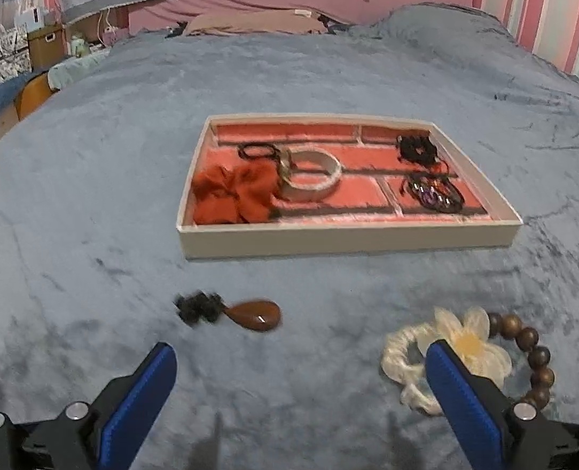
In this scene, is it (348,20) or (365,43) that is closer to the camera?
(365,43)

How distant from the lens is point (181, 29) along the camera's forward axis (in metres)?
1.359

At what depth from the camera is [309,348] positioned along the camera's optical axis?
21.3 centimetres

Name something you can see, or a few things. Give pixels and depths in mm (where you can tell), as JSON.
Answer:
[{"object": "brown drop-shaped clip", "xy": [256, 316], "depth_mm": 224}, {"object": "beige tray", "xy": [351, 236], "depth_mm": 265}, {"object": "white bangle", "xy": [311, 171]}, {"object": "orange scrunchie", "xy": [234, 196], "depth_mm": 272}, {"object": "wooden bead bracelet", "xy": [536, 357]}, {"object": "cream flower hair tie", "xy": [468, 344]}]

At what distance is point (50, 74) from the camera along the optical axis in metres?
1.296

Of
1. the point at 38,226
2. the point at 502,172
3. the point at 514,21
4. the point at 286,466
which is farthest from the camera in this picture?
the point at 514,21

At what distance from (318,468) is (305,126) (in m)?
0.409

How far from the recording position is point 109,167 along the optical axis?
0.385 m

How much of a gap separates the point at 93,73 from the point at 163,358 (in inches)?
42.76

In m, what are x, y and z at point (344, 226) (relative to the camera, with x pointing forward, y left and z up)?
(0.259, -0.043, 0.007)

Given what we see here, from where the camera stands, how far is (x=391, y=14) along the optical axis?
4.416 ft

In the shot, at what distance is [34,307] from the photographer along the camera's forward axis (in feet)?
0.713

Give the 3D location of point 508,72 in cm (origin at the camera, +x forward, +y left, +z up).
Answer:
(69.9, -61.7, 47.4)

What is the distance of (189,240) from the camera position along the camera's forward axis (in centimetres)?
25.4

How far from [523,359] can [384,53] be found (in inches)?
45.53

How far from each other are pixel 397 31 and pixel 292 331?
1.560 metres

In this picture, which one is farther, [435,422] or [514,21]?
[514,21]

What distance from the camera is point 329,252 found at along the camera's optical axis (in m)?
0.277
